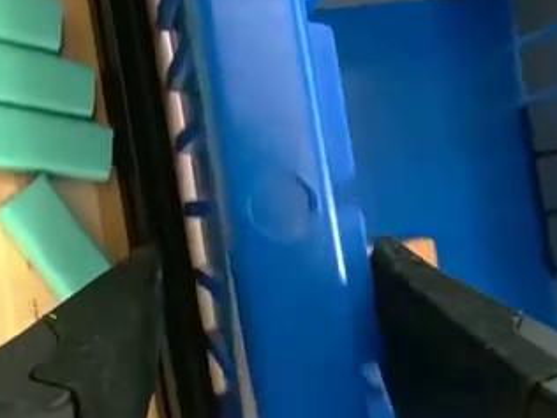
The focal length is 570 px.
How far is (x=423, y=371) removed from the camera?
8.5 centimetres

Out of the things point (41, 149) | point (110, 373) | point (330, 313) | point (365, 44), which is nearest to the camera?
point (110, 373)

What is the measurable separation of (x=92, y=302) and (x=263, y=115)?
0.123 feet

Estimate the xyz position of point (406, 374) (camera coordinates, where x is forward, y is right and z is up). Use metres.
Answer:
(0.090, 0.019, -0.025)

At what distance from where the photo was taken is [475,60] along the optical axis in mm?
324

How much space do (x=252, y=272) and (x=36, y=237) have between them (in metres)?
0.155

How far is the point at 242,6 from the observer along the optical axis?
8.7 centimetres

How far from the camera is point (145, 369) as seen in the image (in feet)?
0.294

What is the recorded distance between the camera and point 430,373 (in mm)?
83

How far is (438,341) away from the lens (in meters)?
0.081

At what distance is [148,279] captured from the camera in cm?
8.9

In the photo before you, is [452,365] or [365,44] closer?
[452,365]

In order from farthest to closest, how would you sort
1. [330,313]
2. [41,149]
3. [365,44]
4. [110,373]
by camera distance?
1. [365,44]
2. [41,149]
3. [330,313]
4. [110,373]

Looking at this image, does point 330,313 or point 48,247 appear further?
point 48,247

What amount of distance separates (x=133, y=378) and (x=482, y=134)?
0.286m

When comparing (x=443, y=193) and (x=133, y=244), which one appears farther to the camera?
(x=443, y=193)

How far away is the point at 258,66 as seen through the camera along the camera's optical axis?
3.46 inches

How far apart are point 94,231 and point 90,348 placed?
0.181 m

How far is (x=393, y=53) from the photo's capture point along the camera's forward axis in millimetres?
310

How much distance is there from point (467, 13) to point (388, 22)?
47 millimetres

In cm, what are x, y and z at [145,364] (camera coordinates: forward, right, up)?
(8.9, -2.1, -2.4)

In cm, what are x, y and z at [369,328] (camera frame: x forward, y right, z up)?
(9.5, 1.4, -1.9)
